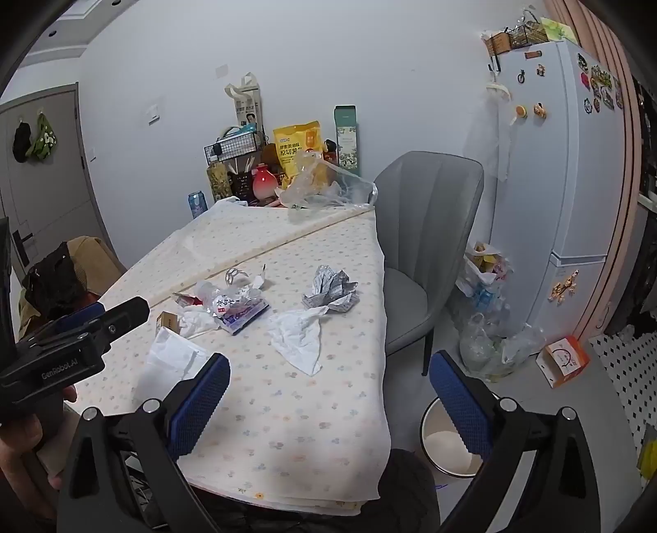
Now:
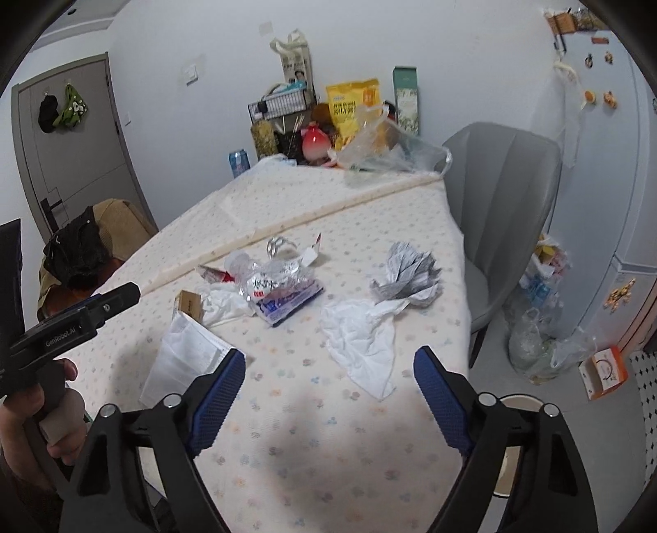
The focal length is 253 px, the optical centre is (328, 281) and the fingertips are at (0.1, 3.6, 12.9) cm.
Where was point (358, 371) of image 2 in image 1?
[294, 357]
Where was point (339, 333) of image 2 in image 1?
[279, 332]
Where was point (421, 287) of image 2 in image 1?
[337, 296]
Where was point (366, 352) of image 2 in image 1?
[299, 344]
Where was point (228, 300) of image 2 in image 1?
[199, 318]
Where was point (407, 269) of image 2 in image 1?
[326, 284]
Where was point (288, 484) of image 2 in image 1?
[250, 440]
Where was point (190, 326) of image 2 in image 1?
[171, 337]
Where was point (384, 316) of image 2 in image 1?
[311, 319]
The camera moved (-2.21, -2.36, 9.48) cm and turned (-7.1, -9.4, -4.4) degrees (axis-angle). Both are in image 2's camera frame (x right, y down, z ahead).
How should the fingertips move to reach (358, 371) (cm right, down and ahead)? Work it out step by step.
In image 1: (294, 357)
Lens distortion: small
Corrected for the turn = (294, 357) rotated by (7.1, 9.4, 4.4) degrees = (332, 322)
Disparity in y = 322 − 371 = -49 px
Pixels from centre = 322 − 281 = 41 px
Depth = (focal length × move down − pixels from centre × move ahead) ÷ disparity = (253 × (-2.36) − 41 × 9.48) ÷ (-49) = (-597.08 − 388.68) ÷ (-49) = -985.76 ÷ (-49) = 20.1 cm
Right of the camera ≈ 2.5 cm
Down from the camera ≈ 7.5 cm
Offset = (right, down, depth) − fingertips = (2.5, 7.5, 20.1) − (0.1, 3.6, 12.9) = (2.4, 3.9, 7.2) cm
If I closed now, would that point be between the fingertips? no
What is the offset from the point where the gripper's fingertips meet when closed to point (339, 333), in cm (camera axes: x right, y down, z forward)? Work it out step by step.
In image 1: (279, 332)
Lens distortion: small
Corrected for the turn = (279, 332) rotated by (7.1, 9.4, 4.4) degrees = (319, 297)
Disparity in y = 297 − 333 = -36 px
Pixels from centre = 297 − 281 = 16 px
Depth = (focal length × move down − pixels from centre × move ahead) ÷ disparity = (253 × (-2.36) − 16 × 9.48) ÷ (-36) = (-597.08 − 151.68) ÷ (-36) = -748.76 ÷ (-36) = 20.8 cm
Right of the camera = (x − centre x) × depth ÷ focal length = (339 − 328) × 20.8 ÷ 253 = 0.9 cm
Down from the camera = (y − centre y) × depth ÷ focal length = (333 − 281) × 20.8 ÷ 253 = 4.3 cm
Offset = (right, down, depth) − fingertips = (0.9, 4.3, 20.8) − (0.1, 3.6, 12.9) = (0.8, 0.7, 7.9) cm
If I closed now, would that point be between the fingertips? no
